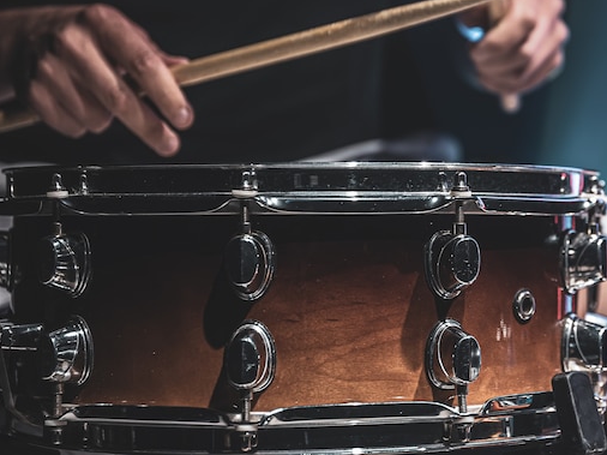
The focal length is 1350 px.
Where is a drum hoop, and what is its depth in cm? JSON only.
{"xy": [306, 186], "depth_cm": 79.0}
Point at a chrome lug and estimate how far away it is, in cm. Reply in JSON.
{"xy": [66, 262], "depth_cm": 81.2}
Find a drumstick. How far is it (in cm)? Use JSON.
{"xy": [299, 46], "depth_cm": 93.8}
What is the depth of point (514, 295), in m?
0.840
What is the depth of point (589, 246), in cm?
86.3
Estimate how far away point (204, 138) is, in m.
1.290
